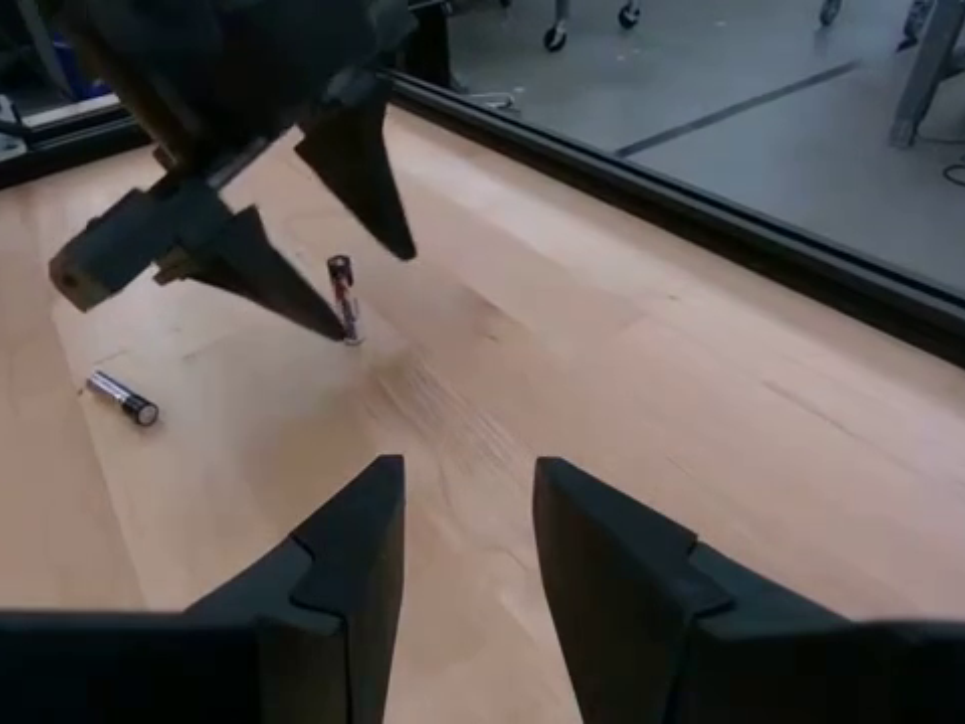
In the left-right direction, the battery near column 338, row 264 is displaced from the claw by 4.2cm left.
Only counting the approach direction, the battery near column 338, row 264 is forward of the fingertip plane by 17.9cm.
